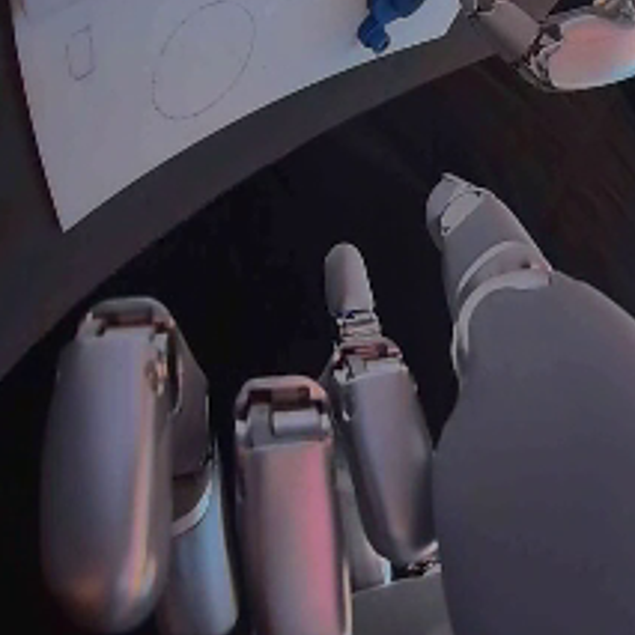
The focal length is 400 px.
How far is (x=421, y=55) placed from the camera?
41.6 centimetres

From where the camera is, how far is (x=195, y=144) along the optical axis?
10.41 inches

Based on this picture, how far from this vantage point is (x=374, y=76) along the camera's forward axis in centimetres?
37.8

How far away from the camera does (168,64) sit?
0.191 metres

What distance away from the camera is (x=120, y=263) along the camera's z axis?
0.954 ft

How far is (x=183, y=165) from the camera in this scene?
273mm

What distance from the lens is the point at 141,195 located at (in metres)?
0.263

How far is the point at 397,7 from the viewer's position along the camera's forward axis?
0.261 m

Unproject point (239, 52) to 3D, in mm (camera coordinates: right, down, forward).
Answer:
(-52, -122, 222)

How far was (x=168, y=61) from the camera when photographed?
0.620 feet
